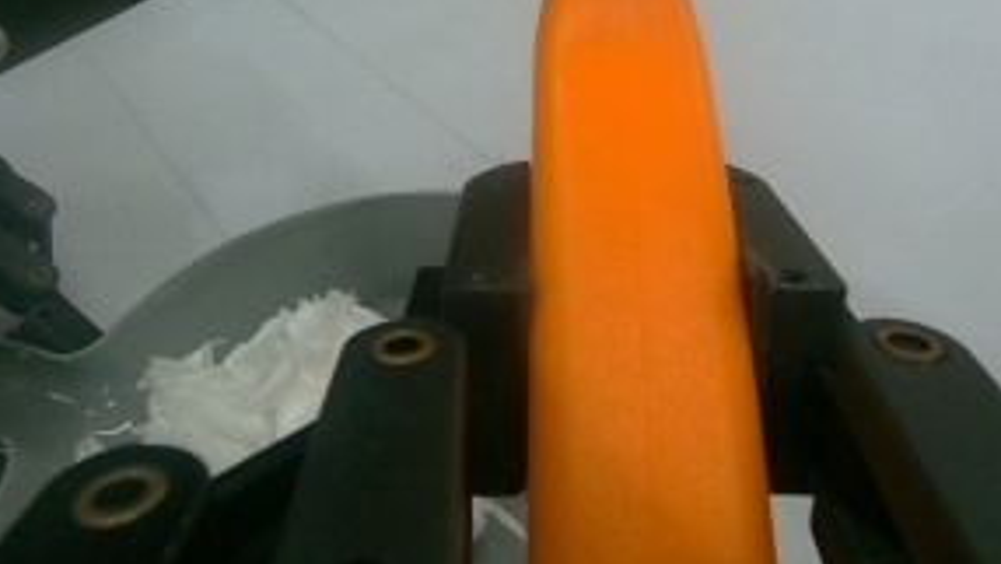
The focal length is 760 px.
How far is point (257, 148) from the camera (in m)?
0.32
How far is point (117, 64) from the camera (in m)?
0.38
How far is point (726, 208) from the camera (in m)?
0.09
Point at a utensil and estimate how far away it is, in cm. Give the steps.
Pixel: (635, 197)
Edges: (530, 182), (726, 182)
Span in the image = 726 − 530 = 196 px
Physical span ≈ 2.3 cm
Depth = focal length × physical span / span in the image = 760 × 2.3 / 196 = 8.9 cm
